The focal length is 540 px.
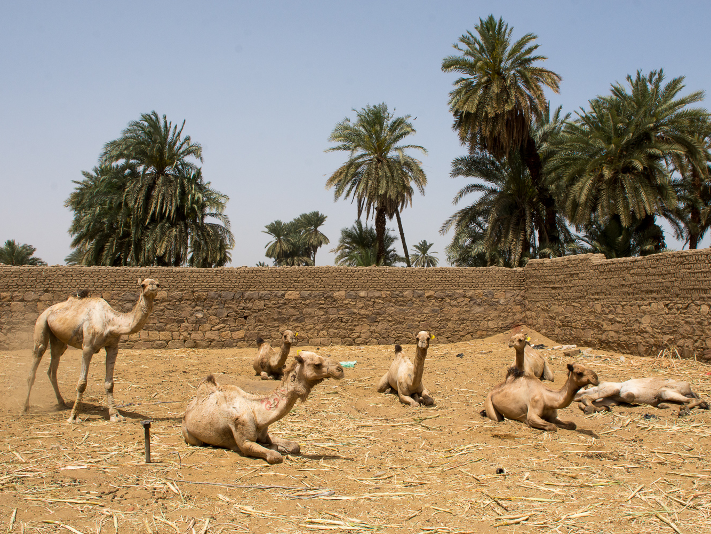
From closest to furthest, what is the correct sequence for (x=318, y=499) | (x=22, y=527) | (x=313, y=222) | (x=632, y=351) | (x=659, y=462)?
(x=22, y=527), (x=318, y=499), (x=659, y=462), (x=632, y=351), (x=313, y=222)

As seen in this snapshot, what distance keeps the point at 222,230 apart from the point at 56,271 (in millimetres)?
13808

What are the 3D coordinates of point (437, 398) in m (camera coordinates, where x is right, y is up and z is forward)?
(1.48, -2.37, 9.66)

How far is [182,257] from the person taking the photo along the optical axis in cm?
2718

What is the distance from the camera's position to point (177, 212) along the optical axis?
89.5ft

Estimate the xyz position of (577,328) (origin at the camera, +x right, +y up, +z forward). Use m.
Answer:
(6.30, -1.74, 15.14)

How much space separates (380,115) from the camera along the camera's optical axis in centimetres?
2647

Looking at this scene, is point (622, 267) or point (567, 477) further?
point (622, 267)

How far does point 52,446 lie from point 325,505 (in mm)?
3568

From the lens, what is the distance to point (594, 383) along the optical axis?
686 cm

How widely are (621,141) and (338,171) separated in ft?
41.8

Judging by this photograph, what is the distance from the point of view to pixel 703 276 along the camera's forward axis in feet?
37.7

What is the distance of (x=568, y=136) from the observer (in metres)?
22.4

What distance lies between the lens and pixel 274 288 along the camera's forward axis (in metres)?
15.9

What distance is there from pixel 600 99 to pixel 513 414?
60.9ft

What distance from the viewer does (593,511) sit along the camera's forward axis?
4658 millimetres

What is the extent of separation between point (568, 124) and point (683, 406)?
16424mm

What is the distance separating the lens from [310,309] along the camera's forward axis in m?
16.0

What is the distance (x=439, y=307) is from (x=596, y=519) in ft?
40.3

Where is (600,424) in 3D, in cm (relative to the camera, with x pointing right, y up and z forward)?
(358, -229, 777)

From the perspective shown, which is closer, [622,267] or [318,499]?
[318,499]

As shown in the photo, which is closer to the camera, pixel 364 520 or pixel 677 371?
pixel 364 520

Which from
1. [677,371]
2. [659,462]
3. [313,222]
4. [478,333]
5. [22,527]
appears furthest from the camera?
[313,222]
